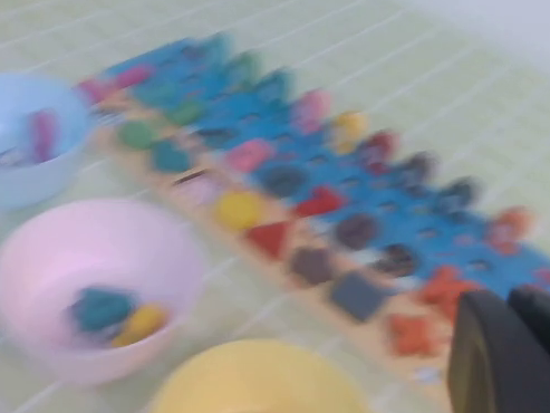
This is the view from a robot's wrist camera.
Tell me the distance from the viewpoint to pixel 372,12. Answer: 793 mm
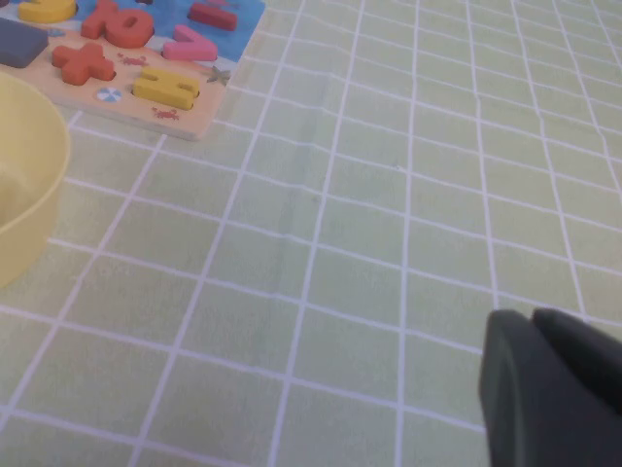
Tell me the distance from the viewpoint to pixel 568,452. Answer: 66 mm
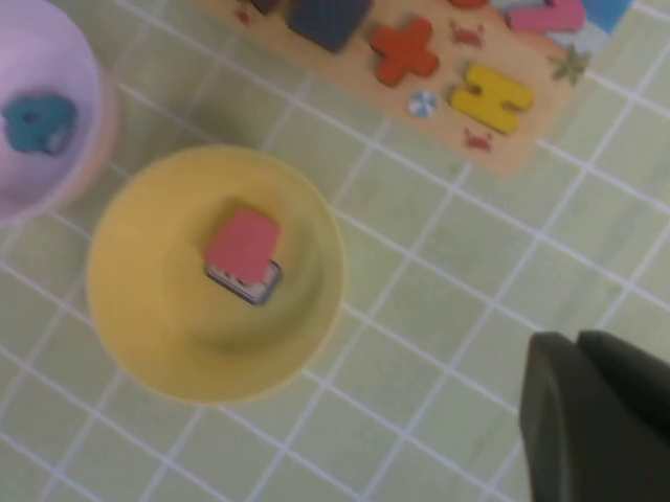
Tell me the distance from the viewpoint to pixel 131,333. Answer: 319 mm
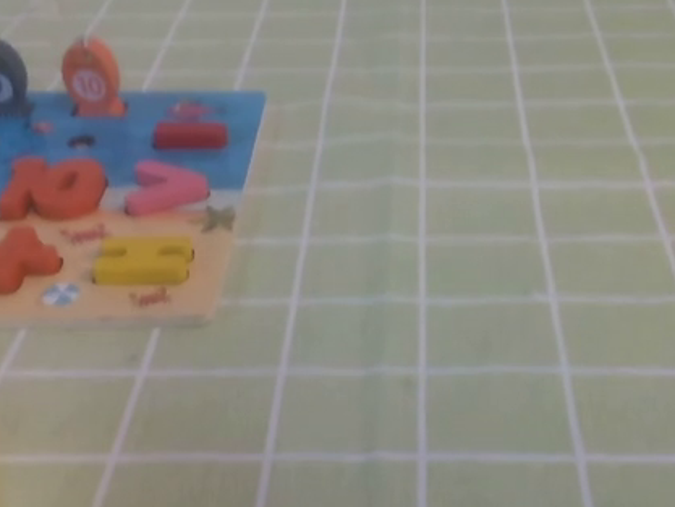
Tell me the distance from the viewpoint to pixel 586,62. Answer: 490 mm
